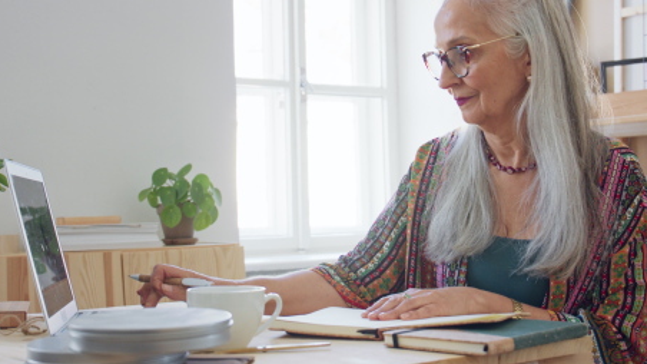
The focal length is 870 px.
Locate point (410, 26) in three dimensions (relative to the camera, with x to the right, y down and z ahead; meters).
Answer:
(0.43, -0.78, 4.35)

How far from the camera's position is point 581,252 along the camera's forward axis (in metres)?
1.54

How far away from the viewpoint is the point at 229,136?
323 cm

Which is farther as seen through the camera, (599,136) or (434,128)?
(434,128)

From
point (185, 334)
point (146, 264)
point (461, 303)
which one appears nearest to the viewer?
point (185, 334)

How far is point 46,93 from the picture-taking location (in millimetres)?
2860

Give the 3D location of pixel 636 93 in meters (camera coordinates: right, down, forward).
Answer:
(1.06, -0.30, 2.94)

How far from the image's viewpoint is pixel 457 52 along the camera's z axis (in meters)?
1.66

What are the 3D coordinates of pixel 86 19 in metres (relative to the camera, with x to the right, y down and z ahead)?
(-0.80, -0.55, 2.95)

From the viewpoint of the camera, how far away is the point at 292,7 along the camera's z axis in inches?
160

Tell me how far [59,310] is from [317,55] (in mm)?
3104

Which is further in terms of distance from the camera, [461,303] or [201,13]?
[201,13]

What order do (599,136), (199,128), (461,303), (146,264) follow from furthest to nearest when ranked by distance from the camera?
(199,128), (146,264), (599,136), (461,303)

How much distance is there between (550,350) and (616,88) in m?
2.40

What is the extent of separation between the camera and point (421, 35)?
14.0 ft

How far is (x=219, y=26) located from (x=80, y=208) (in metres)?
0.85

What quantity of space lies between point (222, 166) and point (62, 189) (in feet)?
1.96

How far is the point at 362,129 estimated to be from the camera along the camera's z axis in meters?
4.44

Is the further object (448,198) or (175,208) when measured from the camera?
(175,208)

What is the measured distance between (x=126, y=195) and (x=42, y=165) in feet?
1.00

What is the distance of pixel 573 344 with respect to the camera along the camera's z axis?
110 cm

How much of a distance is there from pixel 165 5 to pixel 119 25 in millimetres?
194

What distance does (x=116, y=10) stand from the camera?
9.89 ft
